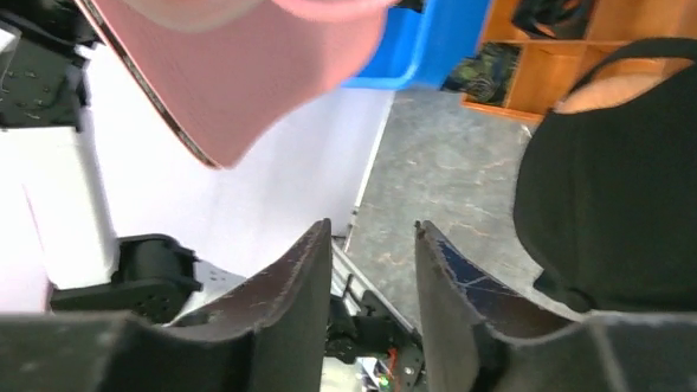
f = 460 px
Input: Is the black hat at (x=651, y=180) closer to the left or right edge of the photo?
a) left
b) right
Output: b
Input: If things can only be pushed leftward in the camera's view, which of the black hat at (x=651, y=180) or the pink hat at (x=238, y=25) should be pushed to widen the gap between them?
a) the black hat
b) the pink hat
Output: b
Input: Which side of the pink hat at (x=238, y=25) is its far side from the gripper, right or left, as the camera sees it?
a) right
b) left
Output: b
